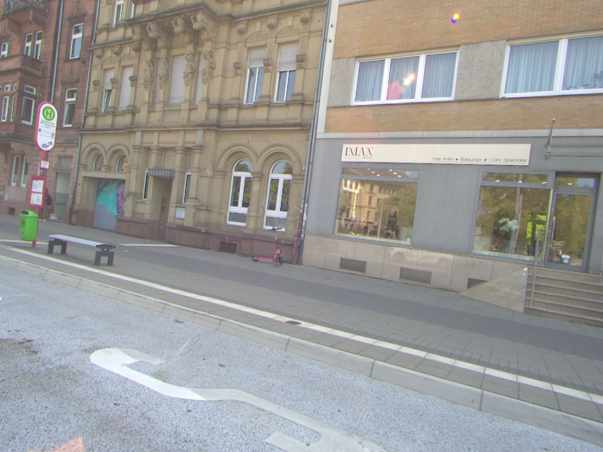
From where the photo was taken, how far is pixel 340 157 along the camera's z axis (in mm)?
13884

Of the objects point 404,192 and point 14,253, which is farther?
point 404,192

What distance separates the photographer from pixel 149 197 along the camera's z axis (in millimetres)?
17469

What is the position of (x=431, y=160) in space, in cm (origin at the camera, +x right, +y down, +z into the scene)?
(386, -189, 1247)

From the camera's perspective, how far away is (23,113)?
2389 cm

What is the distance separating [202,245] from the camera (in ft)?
52.0

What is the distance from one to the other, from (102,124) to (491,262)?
18.5 m

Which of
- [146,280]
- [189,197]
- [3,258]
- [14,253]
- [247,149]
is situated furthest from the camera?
[189,197]

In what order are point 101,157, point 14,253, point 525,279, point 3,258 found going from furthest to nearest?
1. point 101,157
2. point 525,279
3. point 14,253
4. point 3,258

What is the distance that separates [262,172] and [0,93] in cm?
1797

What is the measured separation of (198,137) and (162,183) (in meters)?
3.08

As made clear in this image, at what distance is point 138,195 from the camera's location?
1801 cm

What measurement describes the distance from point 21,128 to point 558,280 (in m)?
25.5

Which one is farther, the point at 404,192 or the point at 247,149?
the point at 404,192

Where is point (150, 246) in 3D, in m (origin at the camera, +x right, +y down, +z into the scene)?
(-5.69, 0.73, 14.79)

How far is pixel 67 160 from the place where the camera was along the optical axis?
21.4 metres

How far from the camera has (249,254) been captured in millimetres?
15148

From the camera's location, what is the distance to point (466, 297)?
10917mm

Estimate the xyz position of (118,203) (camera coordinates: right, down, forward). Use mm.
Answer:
(-9374, -1113, 20064)

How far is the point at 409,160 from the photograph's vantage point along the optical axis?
1276cm

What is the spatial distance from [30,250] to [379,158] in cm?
1017

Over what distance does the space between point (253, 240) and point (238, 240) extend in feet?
2.25
